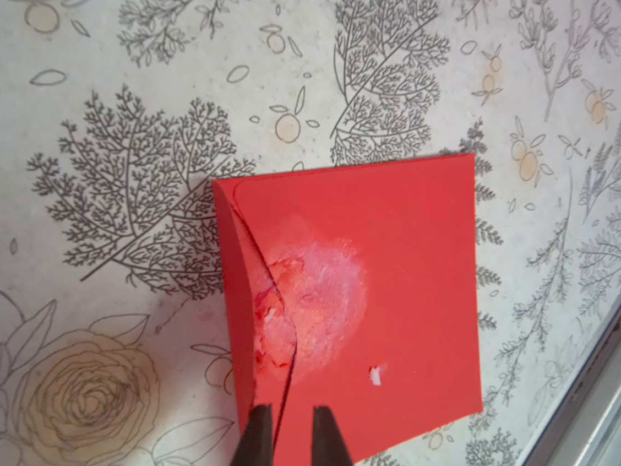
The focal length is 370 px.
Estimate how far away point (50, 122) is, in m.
0.096
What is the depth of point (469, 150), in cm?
15.5
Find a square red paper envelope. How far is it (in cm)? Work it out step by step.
Pixel: (349, 246)
Endpoints: (343, 167), (374, 453)
Size in pixels = sqrt((374 - 343)^2 + (453 - 167)^2) = 288 px
Actual size: about 10.5 cm
Distance from the camera = focal length * actual size / size in pixels = 370 * 10.5 / 288 = 13.5 cm
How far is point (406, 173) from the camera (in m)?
0.141
